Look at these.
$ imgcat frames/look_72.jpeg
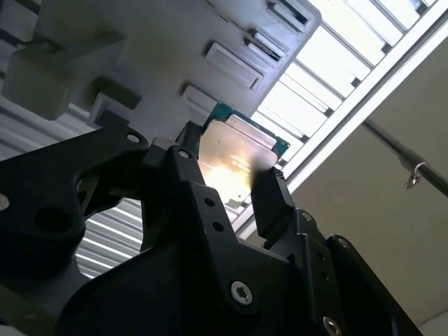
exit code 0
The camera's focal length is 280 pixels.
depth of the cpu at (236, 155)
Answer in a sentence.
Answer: The photo places the cpu at (236, 155) at a depth of 13.9 centimetres.
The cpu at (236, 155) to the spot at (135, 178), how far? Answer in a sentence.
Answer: The distance of the cpu at (236, 155) from the spot at (135, 178) is about 5.4 centimetres.
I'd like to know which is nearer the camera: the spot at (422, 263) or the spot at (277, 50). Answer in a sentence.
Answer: Depth-wise, of the spot at (422, 263) and the spot at (277, 50), the nearer is the spot at (277, 50).
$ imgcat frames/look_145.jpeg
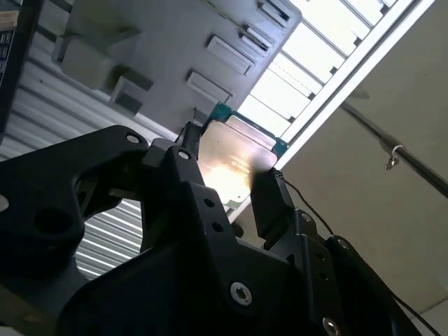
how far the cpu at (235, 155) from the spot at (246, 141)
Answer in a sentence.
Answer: distance from the cpu at (235, 155) to the spot at (246, 141) is roughly 0.9 centimetres
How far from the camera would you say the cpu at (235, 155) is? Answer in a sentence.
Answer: The estimated depth of the cpu at (235, 155) from the camera is 14.3 centimetres.
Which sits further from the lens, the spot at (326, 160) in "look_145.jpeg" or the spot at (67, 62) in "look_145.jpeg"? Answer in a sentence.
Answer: For the spot at (67, 62) in "look_145.jpeg" versus the spot at (326, 160) in "look_145.jpeg", the deeper object is the spot at (326, 160) in "look_145.jpeg".
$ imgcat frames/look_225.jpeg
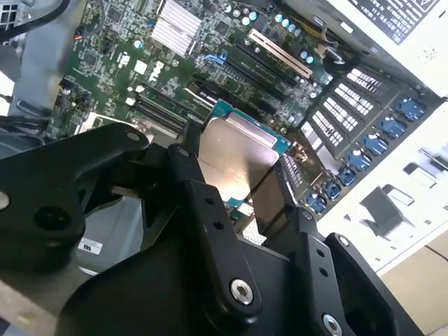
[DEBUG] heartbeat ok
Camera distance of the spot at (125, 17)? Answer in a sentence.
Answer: Seen from the camera, the spot at (125, 17) lies at a depth of 30.3 centimetres.
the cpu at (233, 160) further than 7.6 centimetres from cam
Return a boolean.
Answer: true
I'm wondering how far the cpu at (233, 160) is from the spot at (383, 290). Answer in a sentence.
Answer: The cpu at (233, 160) lies at a distance from the spot at (383, 290) of about 8.7 centimetres.
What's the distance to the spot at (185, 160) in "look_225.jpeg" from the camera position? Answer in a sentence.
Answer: The distance from the camera to the spot at (185, 160) in "look_225.jpeg" comes out to 11.0 centimetres.
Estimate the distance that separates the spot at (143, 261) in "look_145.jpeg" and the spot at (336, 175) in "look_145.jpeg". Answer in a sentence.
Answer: The spot at (143, 261) in "look_145.jpeg" and the spot at (336, 175) in "look_145.jpeg" sit about 147.3 centimetres from each other.
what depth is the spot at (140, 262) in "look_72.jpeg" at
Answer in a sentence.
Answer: The estimated depth of the spot at (140, 262) in "look_72.jpeg" from the camera is 6.8 centimetres.
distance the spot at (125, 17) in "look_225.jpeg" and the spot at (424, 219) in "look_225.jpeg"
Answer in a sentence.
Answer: Measured in 3D, the distance from the spot at (125, 17) in "look_225.jpeg" to the spot at (424, 219) in "look_225.jpeg" is 58.0 centimetres.
